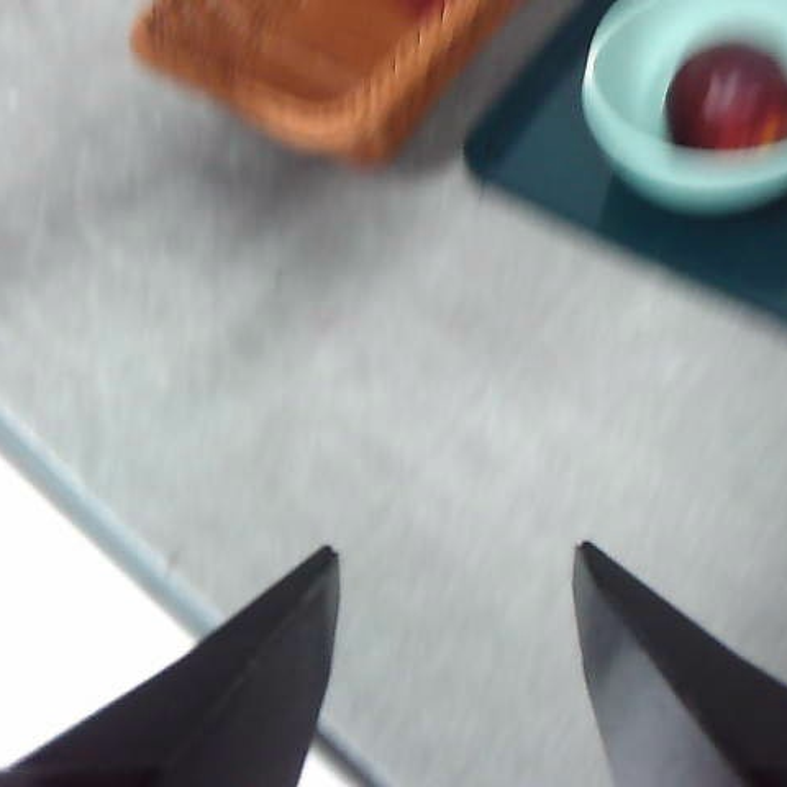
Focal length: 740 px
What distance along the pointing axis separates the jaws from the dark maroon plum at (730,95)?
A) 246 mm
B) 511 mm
A) 246 mm

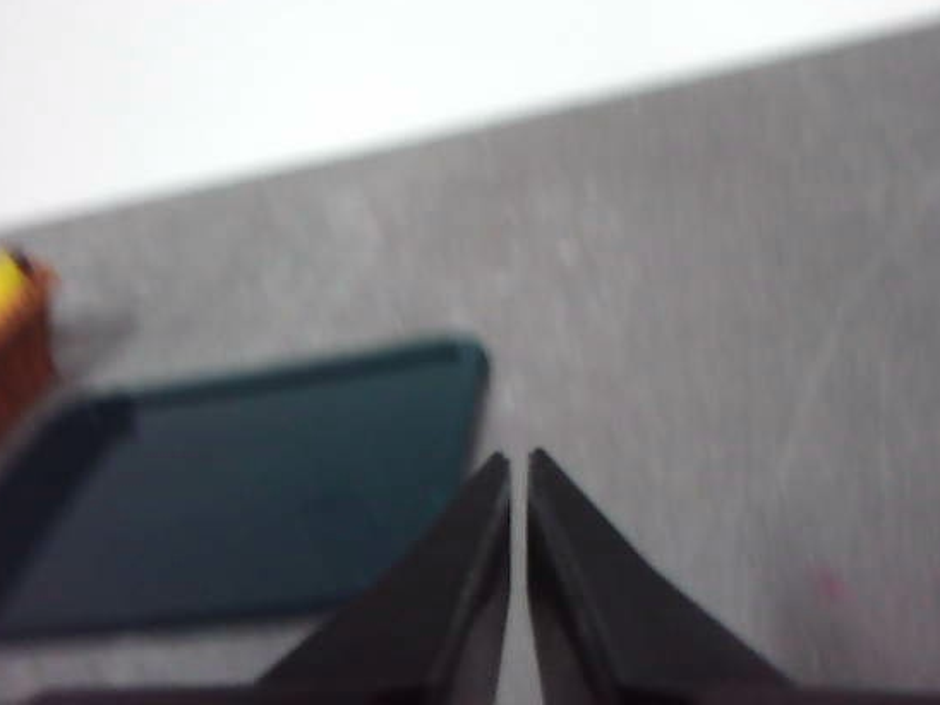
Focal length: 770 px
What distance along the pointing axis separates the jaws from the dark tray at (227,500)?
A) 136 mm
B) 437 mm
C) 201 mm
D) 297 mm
C) 201 mm

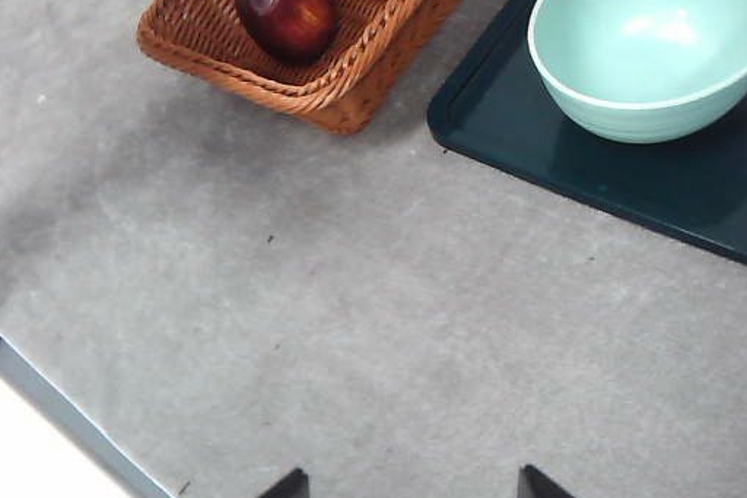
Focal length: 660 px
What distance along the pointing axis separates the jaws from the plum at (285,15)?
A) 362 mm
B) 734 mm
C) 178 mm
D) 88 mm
A) 362 mm

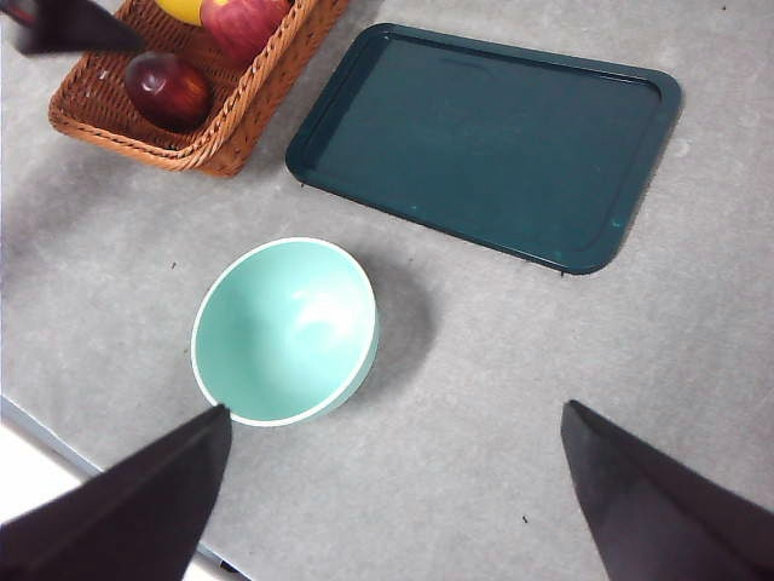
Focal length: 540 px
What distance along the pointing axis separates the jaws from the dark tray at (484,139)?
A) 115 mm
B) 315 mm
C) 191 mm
B) 315 mm

